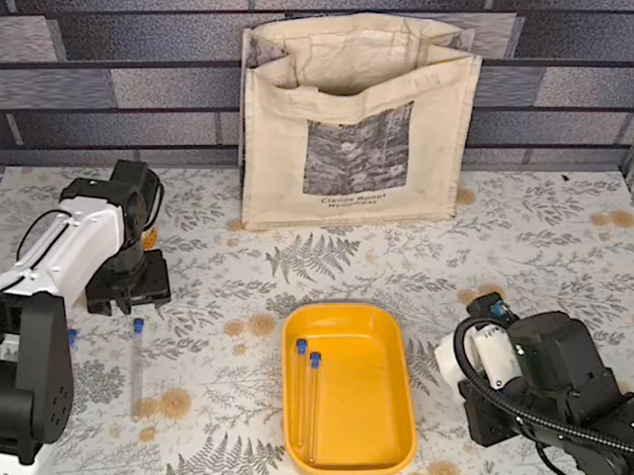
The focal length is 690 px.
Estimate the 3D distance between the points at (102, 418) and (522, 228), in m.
0.731
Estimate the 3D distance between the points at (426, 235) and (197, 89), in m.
0.451
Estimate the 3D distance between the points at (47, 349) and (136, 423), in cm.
41.9
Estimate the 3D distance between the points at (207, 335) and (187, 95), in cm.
41.0
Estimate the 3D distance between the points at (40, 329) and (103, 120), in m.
0.716
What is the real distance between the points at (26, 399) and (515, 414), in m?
0.395
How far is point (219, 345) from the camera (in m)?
1.014
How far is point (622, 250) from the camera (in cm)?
112.5
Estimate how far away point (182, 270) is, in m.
1.100
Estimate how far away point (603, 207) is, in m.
1.184
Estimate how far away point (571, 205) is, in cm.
118.8
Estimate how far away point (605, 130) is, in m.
1.221
